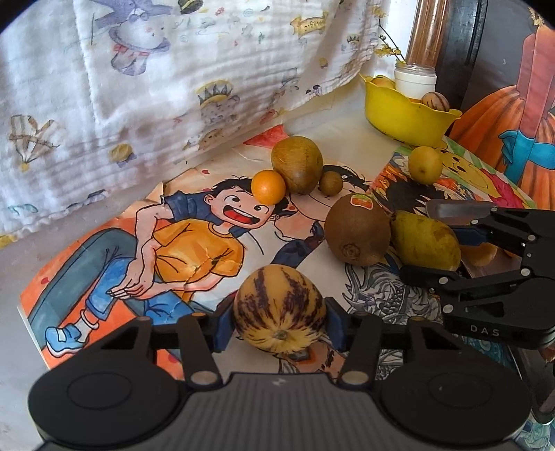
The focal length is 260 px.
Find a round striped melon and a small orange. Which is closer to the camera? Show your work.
Round striped melon: pixel (278, 307), depth: about 12.1 cm
Small orange: pixel (266, 185), depth: about 23.1 cm
Depths: 12.1 < 23.1
Closer: round striped melon
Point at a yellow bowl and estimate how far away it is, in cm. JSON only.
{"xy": [405, 119], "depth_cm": 37.1}
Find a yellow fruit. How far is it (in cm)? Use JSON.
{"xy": [425, 160], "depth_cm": 29.8}
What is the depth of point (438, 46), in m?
0.377
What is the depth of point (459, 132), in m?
0.629
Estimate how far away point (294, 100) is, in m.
0.290
